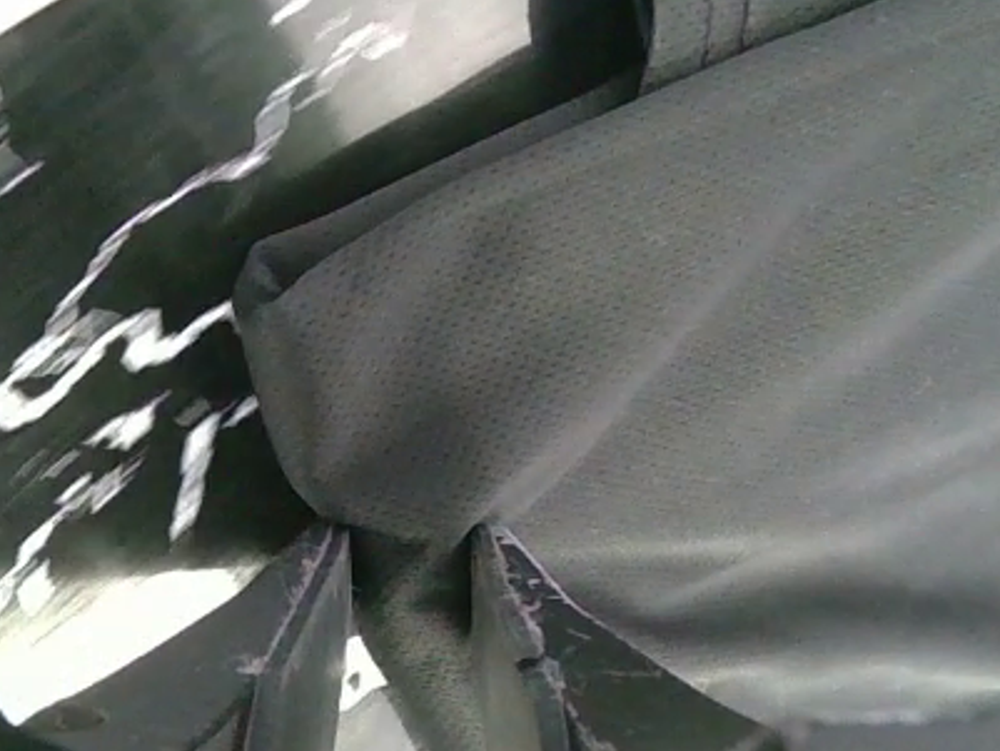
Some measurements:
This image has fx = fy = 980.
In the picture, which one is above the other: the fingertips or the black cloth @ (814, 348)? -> The black cloth @ (814, 348) appears above the fingertips in the picture.
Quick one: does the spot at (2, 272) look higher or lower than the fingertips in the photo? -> In the photo, the spot at (2, 272) appears higher than the fingertips.
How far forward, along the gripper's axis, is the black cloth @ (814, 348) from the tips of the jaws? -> Close to 3.4 cm.
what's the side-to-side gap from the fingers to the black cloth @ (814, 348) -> Probably 6.9 cm right.
